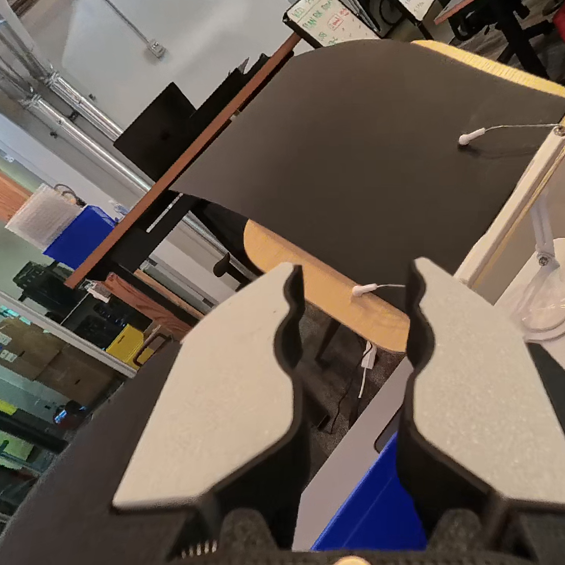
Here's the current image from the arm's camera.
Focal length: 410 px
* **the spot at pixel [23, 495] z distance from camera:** 424.4 centimetres
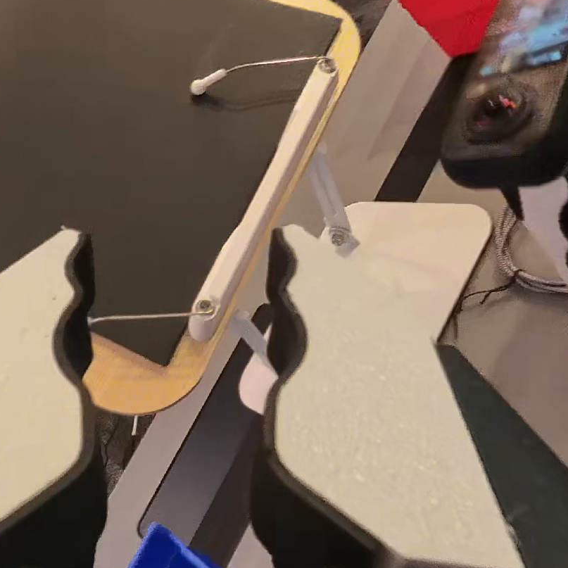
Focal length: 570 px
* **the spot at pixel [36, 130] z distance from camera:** 38.7 centimetres
